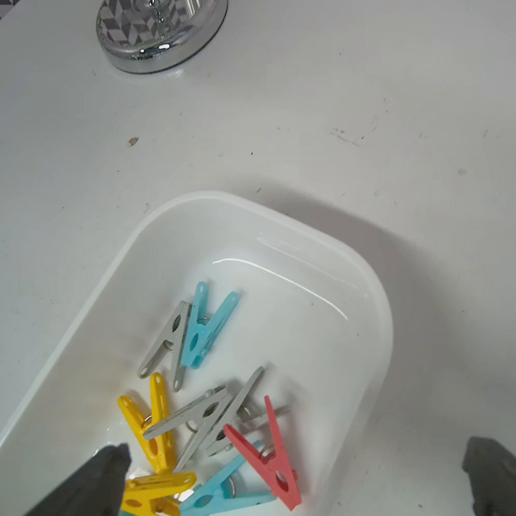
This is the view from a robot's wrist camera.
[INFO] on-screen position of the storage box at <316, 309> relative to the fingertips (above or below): above
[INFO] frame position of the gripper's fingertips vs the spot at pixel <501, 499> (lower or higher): higher
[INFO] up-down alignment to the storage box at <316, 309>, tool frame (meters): down by 0.048
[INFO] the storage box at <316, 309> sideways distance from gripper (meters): right by 0.029
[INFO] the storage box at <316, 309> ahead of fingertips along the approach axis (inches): 5.1
